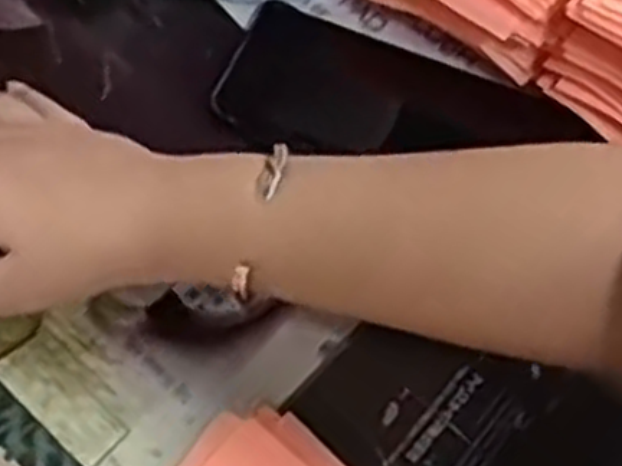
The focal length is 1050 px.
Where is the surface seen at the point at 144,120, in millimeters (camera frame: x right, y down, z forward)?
(-84, -58, 534)

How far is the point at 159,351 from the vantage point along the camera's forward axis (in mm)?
459

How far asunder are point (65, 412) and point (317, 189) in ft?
0.476

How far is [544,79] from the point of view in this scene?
50.2 centimetres

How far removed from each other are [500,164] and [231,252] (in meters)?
0.108

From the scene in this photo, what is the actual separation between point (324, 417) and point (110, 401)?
3.51 inches

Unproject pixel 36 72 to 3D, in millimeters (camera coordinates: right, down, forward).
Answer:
(-140, -83, 538)

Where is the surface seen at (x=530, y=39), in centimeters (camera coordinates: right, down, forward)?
(10.5, -9.2, 48.8)

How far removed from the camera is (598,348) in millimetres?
383

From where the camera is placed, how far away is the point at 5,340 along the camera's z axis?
17.96 inches

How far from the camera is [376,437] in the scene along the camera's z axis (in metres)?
0.449

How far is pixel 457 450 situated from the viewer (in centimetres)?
45.0

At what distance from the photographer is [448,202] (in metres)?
0.377

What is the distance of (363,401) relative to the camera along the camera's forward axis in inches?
17.95

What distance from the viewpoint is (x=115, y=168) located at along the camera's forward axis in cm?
42.5
